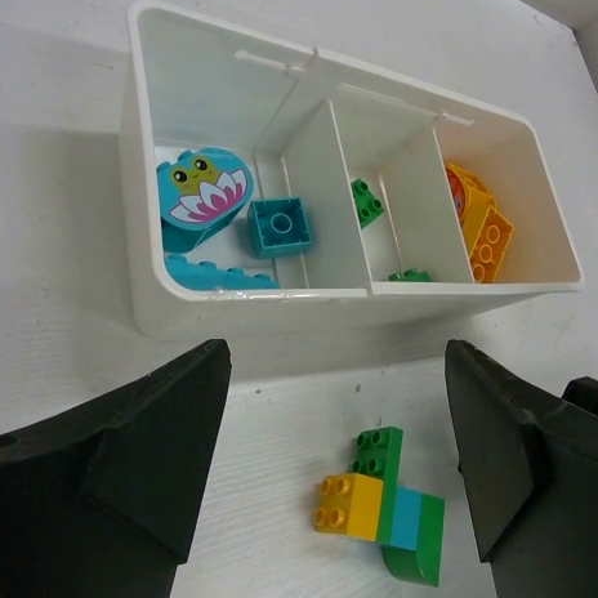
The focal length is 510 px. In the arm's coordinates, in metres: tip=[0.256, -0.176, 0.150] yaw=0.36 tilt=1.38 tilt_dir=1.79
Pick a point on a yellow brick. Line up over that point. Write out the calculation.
Yellow brick: pixel (348, 511)
Spot straight below the gripper: (194, 430)
Offset right in the picture ≈ 0.078 m
Offset up in the picture ≈ -0.039 m
Picture right, in the arm's axes = (cos(yaw), sin(yaw)) = (cos(0.36), sin(0.36)) = (0.936, 0.352)
Picture up, in the arm's axes = (-sin(yaw), cos(yaw)) = (-0.352, 0.936)
Move = offset right · picture right + offset up · picture up = 0.078 · (0.936, 0.352) + (-0.039) · (-0.352, 0.936) = (0.087, -0.009) m
Goal = tip + move = (0.256, -0.176) + (0.087, -0.009) = (0.343, -0.185) m
Distance to move = √(0.087² + (-0.009)²) = 0.087 m
Lined up to begin with (within 0.02 m)? 0.087 ≥ 0.02, so no
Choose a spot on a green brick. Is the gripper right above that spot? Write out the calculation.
Green brick: pixel (376, 446)
Spot straight below the gripper: (194, 430)
Offset right in the picture ≈ 0.104 m
Offset up in the picture ≈ -0.003 m
Picture right, in the arm's axes = (cos(yaw), sin(yaw)) = (cos(0.36), sin(0.36)) = (0.936, 0.352)
Picture up, in the arm's axes = (-sin(yaw), cos(yaw)) = (-0.352, 0.936)
Move = offset right · picture right + offset up · picture up = 0.104 · (0.936, 0.352) + (-0.003) · (-0.352, 0.936) = (0.098, 0.034) m
Goal = tip + move = (0.256, -0.176) + (0.098, 0.034) = (0.354, -0.142) m
Distance to move = √(0.098² + 0.034²) = 0.104 m
Lined up (within 0.02 m)? 0.104 ≥ 0.02, so no
